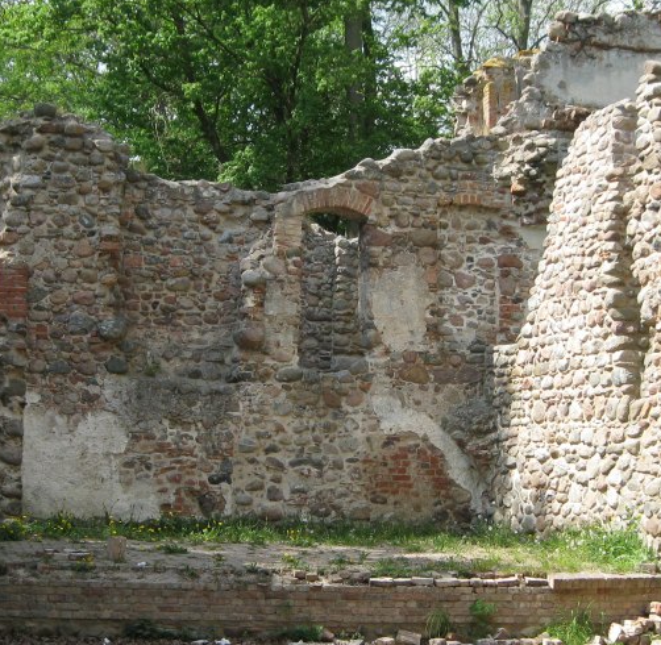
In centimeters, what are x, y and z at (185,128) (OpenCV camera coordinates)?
(-272, -362, 2250)

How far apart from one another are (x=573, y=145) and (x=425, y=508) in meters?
4.32

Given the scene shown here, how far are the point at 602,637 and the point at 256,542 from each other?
349cm

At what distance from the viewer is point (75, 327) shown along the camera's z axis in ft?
42.4

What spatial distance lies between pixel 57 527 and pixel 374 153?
11.3 metres

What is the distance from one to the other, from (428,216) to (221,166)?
306 inches

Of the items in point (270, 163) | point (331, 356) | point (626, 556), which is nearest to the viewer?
point (626, 556)

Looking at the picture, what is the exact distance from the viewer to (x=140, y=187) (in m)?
13.7

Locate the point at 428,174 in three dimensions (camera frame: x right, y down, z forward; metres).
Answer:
(1.17, -1.76, 14.36)

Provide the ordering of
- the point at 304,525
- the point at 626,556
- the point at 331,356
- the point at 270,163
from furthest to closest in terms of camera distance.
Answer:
the point at 270,163 → the point at 331,356 → the point at 304,525 → the point at 626,556

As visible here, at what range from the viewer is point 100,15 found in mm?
21917

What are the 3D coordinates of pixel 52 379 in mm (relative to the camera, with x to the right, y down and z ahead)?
(-2961, 609, 12787)

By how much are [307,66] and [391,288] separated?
868 centimetres

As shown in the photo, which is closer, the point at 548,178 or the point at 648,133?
the point at 648,133

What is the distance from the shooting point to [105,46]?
22492 mm

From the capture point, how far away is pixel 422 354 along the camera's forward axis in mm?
13971

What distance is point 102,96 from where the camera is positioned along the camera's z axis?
2206cm

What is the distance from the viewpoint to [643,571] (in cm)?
1008

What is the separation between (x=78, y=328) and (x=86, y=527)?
2.17 metres

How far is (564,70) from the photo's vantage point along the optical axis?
17027 mm

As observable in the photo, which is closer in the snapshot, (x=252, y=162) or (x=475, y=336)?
(x=475, y=336)

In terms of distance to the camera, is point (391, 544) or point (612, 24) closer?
point (391, 544)

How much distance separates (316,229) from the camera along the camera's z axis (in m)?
16.2
